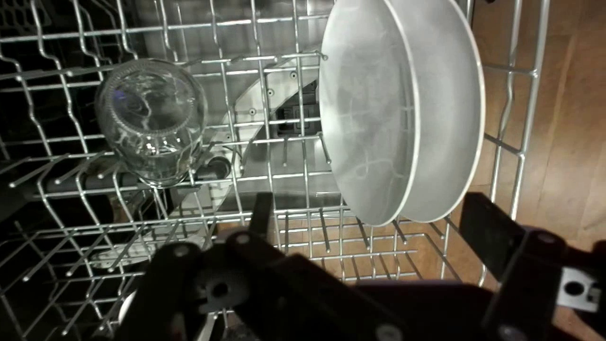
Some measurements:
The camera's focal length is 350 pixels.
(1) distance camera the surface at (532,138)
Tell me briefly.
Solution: Roughly 1.024 metres from the viewpoint.
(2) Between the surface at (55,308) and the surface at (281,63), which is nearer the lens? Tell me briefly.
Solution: That's the surface at (281,63).
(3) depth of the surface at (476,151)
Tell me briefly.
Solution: I'd estimate 0.217 metres.
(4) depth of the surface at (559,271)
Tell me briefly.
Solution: It's roughly 0.092 metres from the lens.
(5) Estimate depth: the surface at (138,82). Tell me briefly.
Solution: Close to 0.247 metres.
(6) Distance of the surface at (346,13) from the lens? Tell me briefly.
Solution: It's roughly 0.291 metres from the lens.
